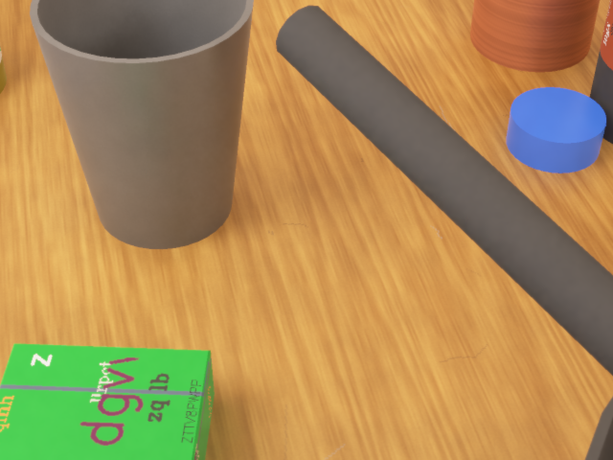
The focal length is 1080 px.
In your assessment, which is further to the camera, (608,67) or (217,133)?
(608,67)

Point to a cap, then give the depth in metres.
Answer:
(556, 129), 0.535 metres

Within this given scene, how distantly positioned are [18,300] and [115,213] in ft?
0.19

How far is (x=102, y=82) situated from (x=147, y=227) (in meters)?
0.09

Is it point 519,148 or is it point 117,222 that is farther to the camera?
point 519,148

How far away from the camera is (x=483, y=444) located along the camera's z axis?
41.6 centimetres

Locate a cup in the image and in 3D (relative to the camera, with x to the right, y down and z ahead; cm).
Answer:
(151,108), at (-6.2, -4.8, 43.3)

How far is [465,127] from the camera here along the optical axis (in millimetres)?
568

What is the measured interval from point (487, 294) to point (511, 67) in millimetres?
183

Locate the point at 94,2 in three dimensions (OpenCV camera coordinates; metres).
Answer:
(-0.094, -0.101, 0.483)

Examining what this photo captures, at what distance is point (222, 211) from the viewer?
503mm

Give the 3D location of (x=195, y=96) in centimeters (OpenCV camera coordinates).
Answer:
(-4.4, -5.4, 43.6)

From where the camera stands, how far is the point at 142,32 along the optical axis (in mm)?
500

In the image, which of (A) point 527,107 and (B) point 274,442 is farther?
(A) point 527,107

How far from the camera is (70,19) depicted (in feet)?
1.56

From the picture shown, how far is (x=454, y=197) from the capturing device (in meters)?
0.34

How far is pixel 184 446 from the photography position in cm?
38.2

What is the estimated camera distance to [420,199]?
52.4cm

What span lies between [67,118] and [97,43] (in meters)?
0.05
